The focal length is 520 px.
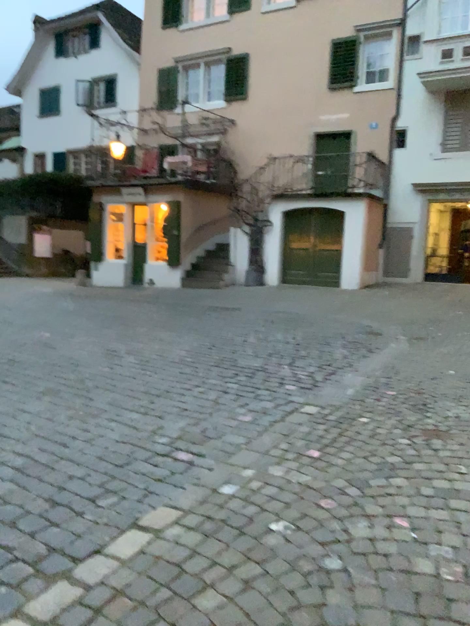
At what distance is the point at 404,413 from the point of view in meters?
3.75

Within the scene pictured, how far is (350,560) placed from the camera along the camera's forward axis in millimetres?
2008

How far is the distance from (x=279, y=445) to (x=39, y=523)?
1.44 m

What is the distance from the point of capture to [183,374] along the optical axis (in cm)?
480

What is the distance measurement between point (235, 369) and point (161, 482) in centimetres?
235

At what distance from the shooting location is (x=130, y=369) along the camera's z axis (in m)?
4.89

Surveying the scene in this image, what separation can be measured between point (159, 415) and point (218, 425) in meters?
0.46

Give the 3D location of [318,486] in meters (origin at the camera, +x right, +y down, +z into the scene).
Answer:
(0.42, 0.91, 2.62)

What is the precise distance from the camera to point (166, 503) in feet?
8.08

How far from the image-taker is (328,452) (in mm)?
3047

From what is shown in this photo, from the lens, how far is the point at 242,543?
2.14 m

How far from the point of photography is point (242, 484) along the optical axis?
2656 mm

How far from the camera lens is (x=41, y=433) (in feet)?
10.9

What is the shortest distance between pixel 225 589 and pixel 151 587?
0.88ft

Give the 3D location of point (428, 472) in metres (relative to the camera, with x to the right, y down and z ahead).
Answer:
(1.03, 0.88, 2.76)

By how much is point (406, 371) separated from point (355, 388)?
0.83m

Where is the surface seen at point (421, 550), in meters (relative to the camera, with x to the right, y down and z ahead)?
(0.74, 0.97, 2.06)
